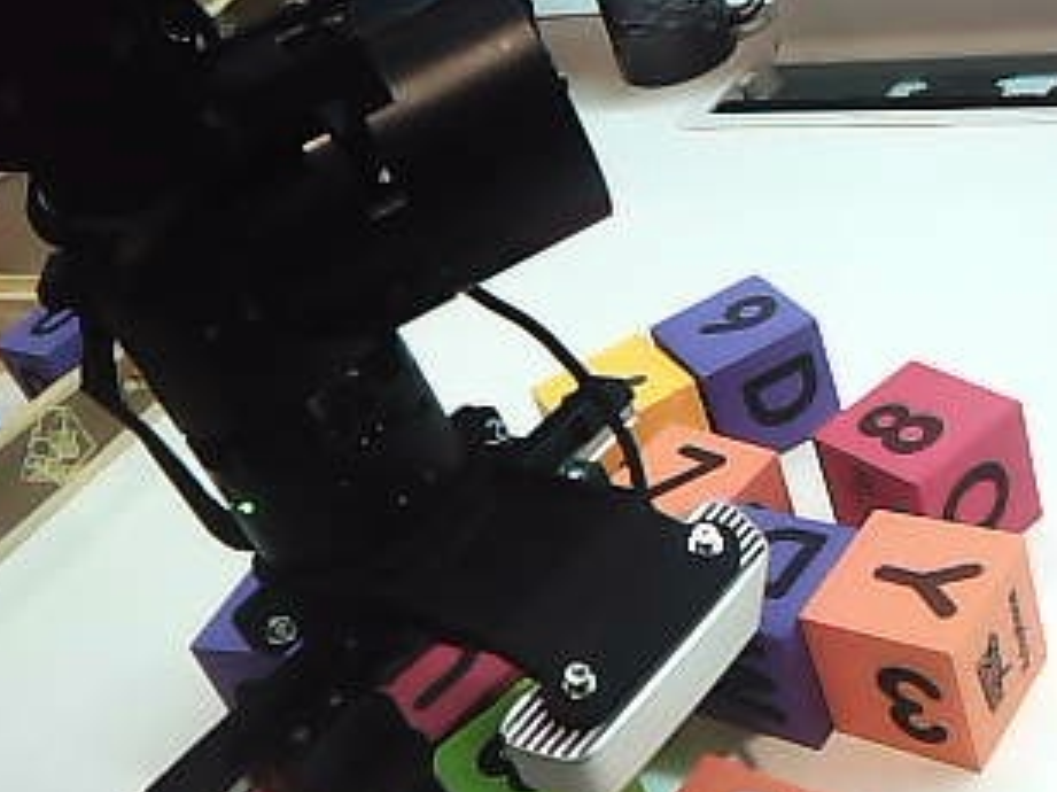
If the items were listed from top to bottom as they appear in the image, would the purple block at 755,356 come before the orange cube at 924,628?

yes

Left or right: which direction should I push the purple block at 755,356 to widen its gap from the photo's centre line?

right

If the image were mirrored left-to-right, which side would the purple block at 755,356 be on relative to the orange cube at 924,628, left or right?

right

Suppose the left side of the image were blacked out. Would the orange cube at 924,628 be hidden?

no

